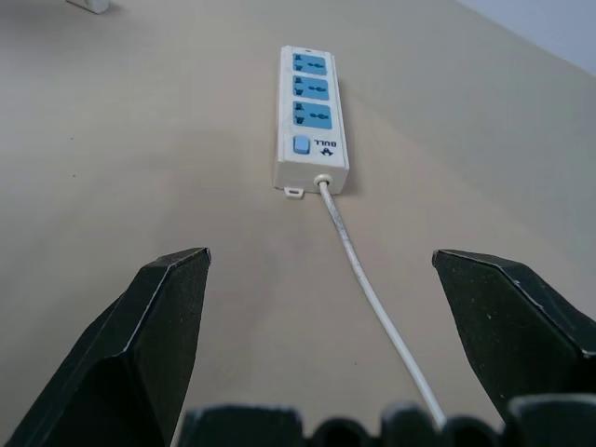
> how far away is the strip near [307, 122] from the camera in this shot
Around 32.0 cm.
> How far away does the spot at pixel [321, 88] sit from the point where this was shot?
Around 35.4 cm.
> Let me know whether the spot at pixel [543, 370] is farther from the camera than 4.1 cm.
Yes.
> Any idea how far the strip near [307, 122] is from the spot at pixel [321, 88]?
Around 5.6 cm.
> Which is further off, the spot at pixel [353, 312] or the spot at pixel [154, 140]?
The spot at pixel [154, 140].
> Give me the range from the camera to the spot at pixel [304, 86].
Around 35.0 cm.
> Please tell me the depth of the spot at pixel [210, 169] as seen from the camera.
Around 31.8 cm.
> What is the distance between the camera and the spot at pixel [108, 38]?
Around 39.9 cm.
